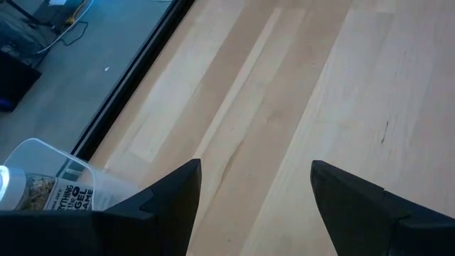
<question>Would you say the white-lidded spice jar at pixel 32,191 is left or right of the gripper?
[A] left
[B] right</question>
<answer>[A]</answer>
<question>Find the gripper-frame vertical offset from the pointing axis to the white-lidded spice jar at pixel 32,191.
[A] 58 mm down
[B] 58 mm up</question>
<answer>[A]</answer>
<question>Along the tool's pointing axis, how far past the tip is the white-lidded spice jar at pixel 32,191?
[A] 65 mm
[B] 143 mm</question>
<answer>[A]</answer>
